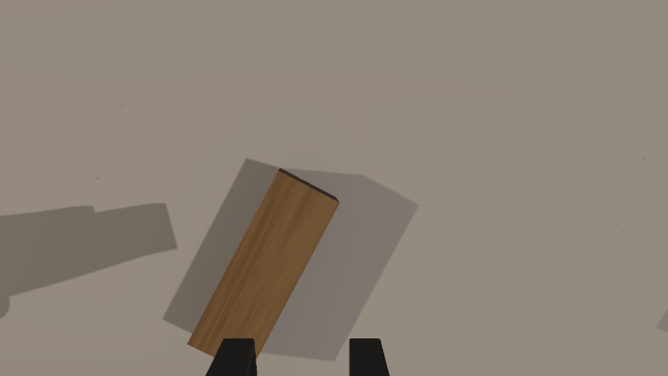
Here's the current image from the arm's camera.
the block located at column 266, row 264 distance (gripper tips) (m): 0.089
pixel column 549, row 20 approach depth from fingertips (m): 0.148
closest to fingertips between pixel column 153, row 94 and pixel column 398, row 346: pixel column 398, row 346
required lateral move for pixel column 549, row 20: right
